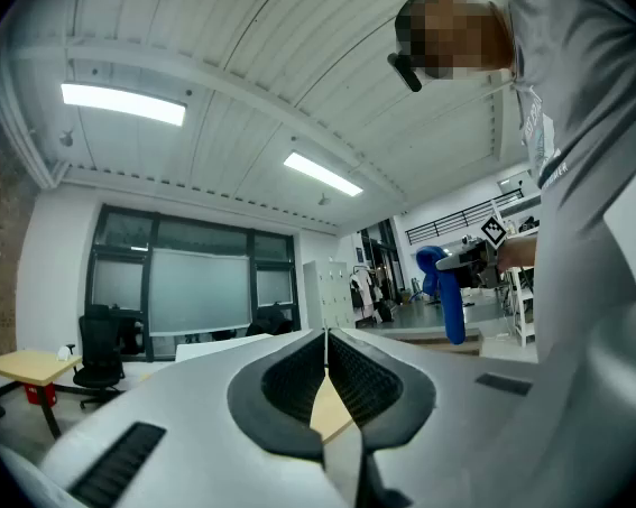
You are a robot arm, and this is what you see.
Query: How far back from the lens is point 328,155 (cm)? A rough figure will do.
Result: 208cm
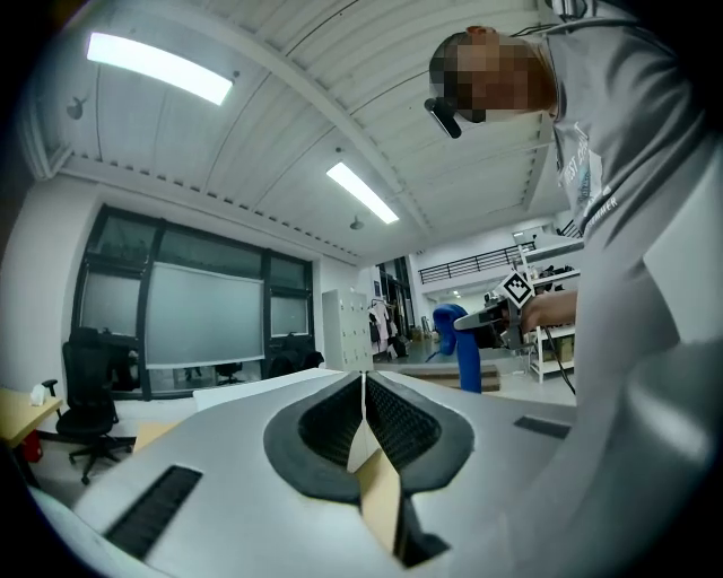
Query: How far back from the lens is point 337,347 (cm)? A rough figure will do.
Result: 283cm
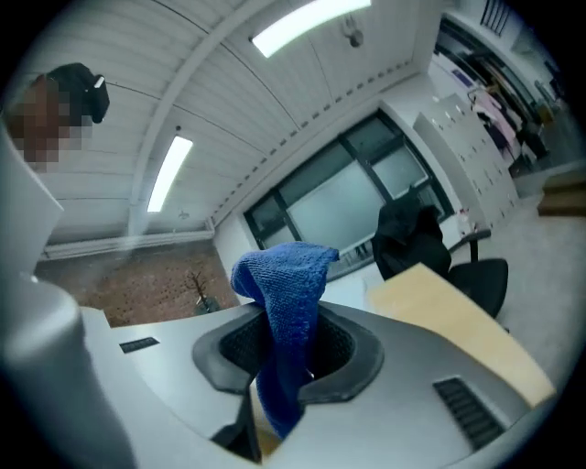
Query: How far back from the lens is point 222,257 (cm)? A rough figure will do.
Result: 340cm
